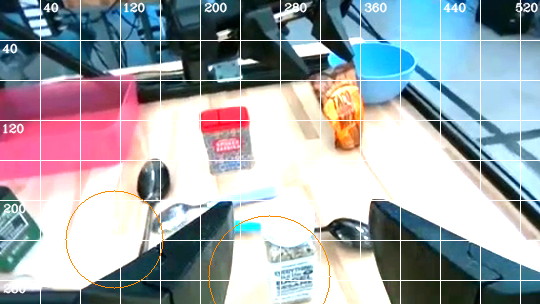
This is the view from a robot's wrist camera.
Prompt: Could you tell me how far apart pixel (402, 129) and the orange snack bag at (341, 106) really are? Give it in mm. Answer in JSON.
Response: {"answer_mm": 127}

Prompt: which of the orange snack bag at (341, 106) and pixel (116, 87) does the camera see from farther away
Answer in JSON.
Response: {"answer": "pixel (116, 87)"}

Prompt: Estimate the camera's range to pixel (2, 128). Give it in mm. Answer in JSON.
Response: {"answer_mm": 617}

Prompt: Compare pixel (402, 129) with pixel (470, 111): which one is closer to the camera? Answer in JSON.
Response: {"answer": "pixel (402, 129)"}

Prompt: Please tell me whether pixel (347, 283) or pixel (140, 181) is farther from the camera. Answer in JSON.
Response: {"answer": "pixel (140, 181)"}

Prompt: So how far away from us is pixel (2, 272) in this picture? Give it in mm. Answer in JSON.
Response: {"answer_mm": 388}

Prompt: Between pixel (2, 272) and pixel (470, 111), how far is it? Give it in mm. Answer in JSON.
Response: {"answer_mm": 2369}

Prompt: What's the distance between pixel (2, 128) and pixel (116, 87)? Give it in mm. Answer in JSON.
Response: {"answer_mm": 208}

